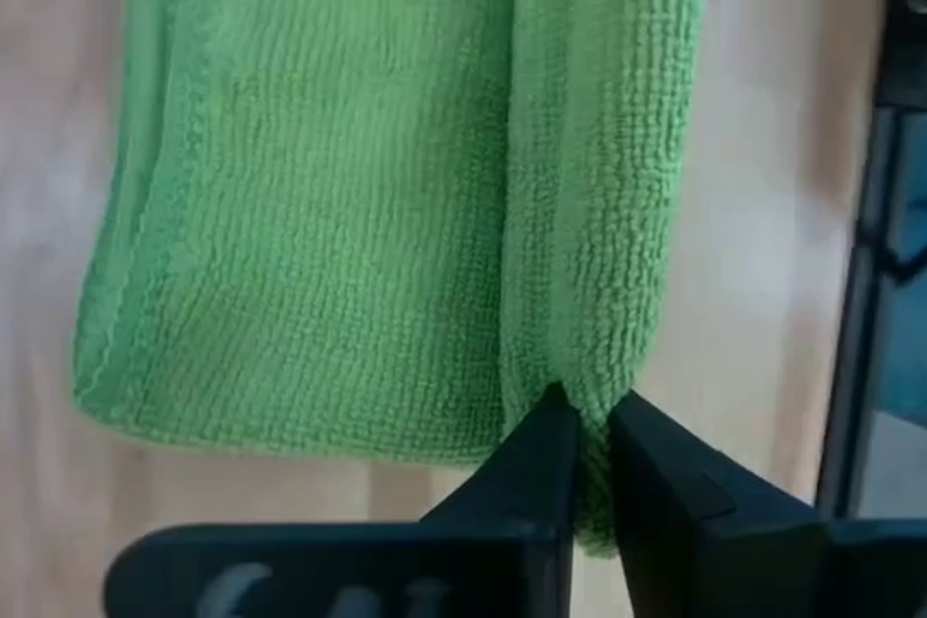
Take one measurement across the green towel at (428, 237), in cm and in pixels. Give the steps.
Physical size ≈ 10.1 cm
Edges: (113, 187), (664, 275)
Size in the image = √((664 - 113)² + (275 - 187)²) = 558 px
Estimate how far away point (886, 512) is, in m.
0.198
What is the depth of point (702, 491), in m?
0.064
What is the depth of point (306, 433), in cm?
11.2
